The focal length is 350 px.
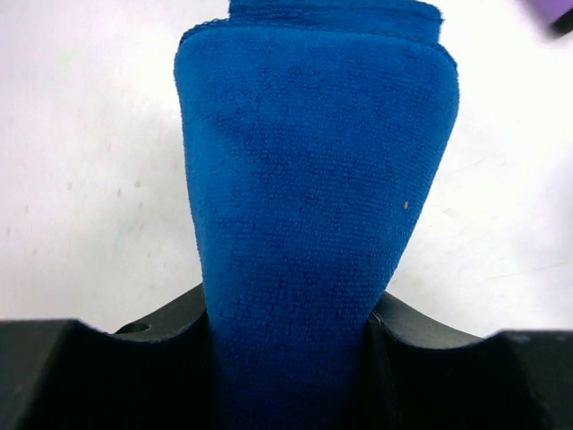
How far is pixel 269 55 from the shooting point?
0.09m

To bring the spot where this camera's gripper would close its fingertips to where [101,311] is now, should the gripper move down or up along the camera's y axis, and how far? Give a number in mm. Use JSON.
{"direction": "down", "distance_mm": 50}

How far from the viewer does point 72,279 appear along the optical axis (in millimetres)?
259

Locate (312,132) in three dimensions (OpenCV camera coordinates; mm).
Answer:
(5, -22, 87)

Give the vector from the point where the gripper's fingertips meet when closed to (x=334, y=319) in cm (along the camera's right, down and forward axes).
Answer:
(1.1, 0.5, -6.7)

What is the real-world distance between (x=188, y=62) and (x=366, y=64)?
4.8 centimetres

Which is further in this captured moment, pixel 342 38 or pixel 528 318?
pixel 528 318

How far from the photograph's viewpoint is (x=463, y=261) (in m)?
0.26

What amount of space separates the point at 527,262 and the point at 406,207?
0.23 m

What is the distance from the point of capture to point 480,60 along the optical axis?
0.26m

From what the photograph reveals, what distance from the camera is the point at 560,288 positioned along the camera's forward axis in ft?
0.86

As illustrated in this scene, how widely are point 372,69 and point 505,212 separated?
8.66 inches

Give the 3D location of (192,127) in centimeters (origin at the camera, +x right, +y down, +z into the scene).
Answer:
(-2.7, -2.4, 9.2)

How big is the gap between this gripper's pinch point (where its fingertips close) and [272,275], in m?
0.07

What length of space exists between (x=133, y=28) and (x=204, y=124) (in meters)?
0.22

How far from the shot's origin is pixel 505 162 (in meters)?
0.26

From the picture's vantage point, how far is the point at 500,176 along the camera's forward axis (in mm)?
259

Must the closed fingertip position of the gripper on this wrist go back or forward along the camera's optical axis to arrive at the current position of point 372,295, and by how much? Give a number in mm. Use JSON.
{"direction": "back", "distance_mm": 62}

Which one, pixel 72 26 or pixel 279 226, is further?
pixel 72 26

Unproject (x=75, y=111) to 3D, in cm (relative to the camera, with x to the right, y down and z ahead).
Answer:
(-15.9, -7.9, 25.3)

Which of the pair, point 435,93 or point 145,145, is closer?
point 435,93

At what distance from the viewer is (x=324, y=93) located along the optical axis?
89 mm

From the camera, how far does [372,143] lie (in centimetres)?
8.9

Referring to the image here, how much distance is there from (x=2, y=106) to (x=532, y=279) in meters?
0.41

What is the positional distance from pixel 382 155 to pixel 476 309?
0.23 meters
